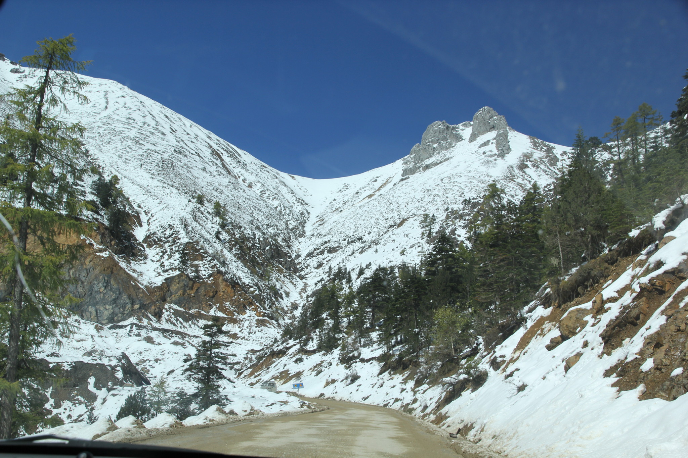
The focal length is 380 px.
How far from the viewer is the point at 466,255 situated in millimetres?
55219

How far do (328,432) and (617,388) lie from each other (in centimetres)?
1091

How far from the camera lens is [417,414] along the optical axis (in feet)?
86.8

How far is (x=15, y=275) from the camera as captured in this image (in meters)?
10.2

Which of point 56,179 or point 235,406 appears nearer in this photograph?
point 56,179

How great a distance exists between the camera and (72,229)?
10.7m

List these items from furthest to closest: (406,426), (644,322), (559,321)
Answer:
(406,426) → (559,321) → (644,322)

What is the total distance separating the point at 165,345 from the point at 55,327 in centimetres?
5659

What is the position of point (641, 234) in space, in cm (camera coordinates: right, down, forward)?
(1256, 23, 1606)

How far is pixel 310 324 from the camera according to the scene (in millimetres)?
75438

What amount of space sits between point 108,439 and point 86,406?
11242 mm

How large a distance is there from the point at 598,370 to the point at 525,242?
22711 millimetres

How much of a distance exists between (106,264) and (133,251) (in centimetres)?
1205

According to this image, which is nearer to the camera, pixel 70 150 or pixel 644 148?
pixel 70 150

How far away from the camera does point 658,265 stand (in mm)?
11781

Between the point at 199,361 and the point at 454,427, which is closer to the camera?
the point at 454,427

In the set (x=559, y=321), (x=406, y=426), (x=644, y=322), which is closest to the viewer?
(x=644, y=322)

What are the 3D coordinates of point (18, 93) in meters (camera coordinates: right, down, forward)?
(-9.48, -3.96, 11.09)

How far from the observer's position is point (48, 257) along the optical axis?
1027 centimetres

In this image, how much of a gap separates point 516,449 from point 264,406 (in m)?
19.2

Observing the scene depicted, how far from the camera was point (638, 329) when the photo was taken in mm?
10320

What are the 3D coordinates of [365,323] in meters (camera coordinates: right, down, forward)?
(3.55, 15.52, 62.31)

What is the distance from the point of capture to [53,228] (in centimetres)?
1070
